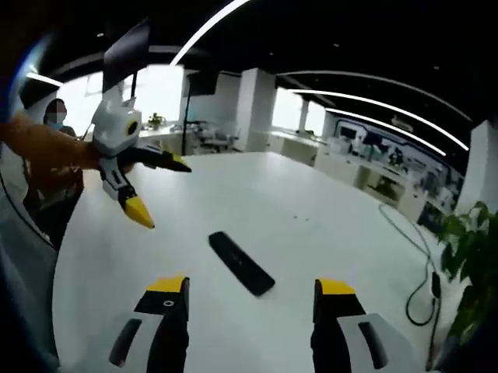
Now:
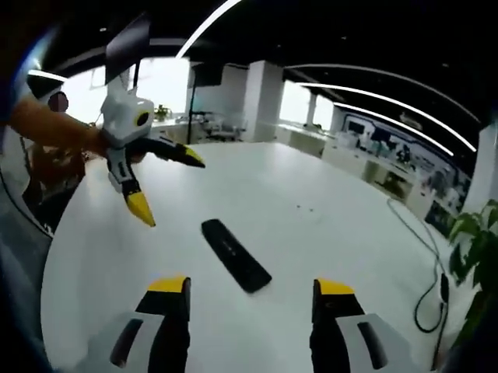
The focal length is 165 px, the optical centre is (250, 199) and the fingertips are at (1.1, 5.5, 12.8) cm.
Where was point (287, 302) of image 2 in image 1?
[290, 305]
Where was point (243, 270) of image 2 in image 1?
[248, 276]
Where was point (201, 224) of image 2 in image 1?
[209, 237]
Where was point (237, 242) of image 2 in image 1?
[241, 250]
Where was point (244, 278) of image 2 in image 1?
[249, 283]
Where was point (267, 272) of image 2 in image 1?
[270, 277]
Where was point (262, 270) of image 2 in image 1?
[265, 275]
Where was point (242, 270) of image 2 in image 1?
[247, 276]
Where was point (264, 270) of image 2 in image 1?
[267, 275]
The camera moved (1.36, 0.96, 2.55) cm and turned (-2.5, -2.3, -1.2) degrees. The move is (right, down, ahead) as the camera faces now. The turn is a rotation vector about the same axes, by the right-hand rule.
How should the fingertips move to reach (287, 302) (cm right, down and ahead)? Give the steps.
Same point in image 1: (290, 305)
Lens distortion: too large to triangulate
Depth by eye: about 17.8 cm
Right of the camera: about 4.7 cm
Down from the camera: about 13.3 cm
From the fingertips = (right, down, depth) - fingertips = (4.7, 13.3, 17.8) - (1.1, 5.5, 12.8) = (3.6, 7.8, 5.0) cm
Would the fingertips close on that exact spot? no
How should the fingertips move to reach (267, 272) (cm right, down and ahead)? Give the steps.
Same point in image 1: (270, 277)
Lens distortion: small
Without the rotation = (270, 277) rotated by (2.5, 2.3, 1.2) degrees = (275, 269)
Disparity in x = 275 - 267 = 8 px, too small to triangulate
Depth by eye: about 21.2 cm
Right of the camera: about 2.3 cm
Down from the camera: about 10.1 cm
From the fingertips = (right, down, depth) - fingertips = (2.3, 10.1, 21.2) - (1.1, 5.5, 12.8) = (1.2, 4.6, 8.4) cm
Would the fingertips close on that exact spot? no
